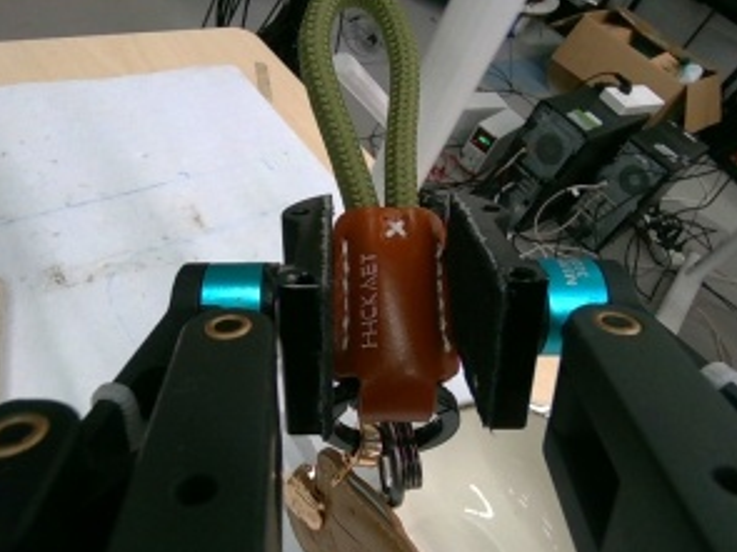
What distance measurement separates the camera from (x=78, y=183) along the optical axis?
0.362m

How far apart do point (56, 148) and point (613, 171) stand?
147.7cm

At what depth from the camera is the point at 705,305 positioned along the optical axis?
5.466 ft

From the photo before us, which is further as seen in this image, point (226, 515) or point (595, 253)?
point (595, 253)

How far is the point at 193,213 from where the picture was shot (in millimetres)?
380

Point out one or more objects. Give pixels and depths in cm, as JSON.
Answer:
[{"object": "keychain", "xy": [385, 310], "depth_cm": 10.6}]

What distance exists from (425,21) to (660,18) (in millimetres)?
1197

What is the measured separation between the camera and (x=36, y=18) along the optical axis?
1.543 metres

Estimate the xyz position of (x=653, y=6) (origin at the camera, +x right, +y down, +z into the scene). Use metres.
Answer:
(1.384, -1.314, 2.669)

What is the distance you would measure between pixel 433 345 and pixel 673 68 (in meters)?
2.442

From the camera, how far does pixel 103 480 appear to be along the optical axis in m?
0.061

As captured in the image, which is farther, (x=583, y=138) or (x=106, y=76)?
(x=583, y=138)

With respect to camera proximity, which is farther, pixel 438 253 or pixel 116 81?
pixel 116 81

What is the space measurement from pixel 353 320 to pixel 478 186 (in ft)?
5.166

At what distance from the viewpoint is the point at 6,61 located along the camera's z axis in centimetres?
43.1

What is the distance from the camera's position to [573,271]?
0.089m

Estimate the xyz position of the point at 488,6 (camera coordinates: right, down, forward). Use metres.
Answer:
(0.037, -0.083, 0.167)

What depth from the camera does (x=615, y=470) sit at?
2.65 inches
